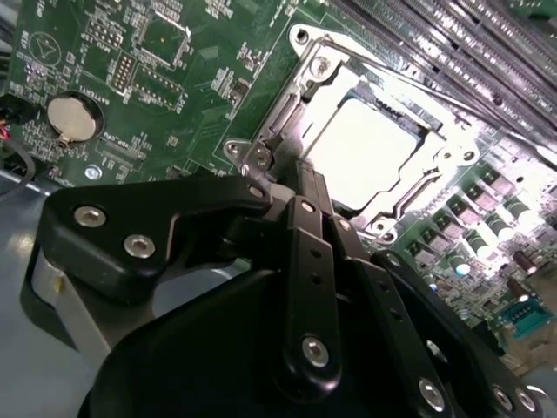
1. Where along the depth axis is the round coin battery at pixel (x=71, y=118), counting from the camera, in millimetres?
147 mm from the camera.
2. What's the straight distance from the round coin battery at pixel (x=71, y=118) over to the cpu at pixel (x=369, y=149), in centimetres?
Looks like 13 cm.
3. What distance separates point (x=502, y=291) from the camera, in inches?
Point (x=502, y=291) sits about 8 in away.
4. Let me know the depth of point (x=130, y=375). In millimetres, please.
That's 54 mm.
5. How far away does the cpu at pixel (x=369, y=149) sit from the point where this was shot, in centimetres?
Roughly 15 cm from the viewpoint.
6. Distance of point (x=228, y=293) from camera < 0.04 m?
no
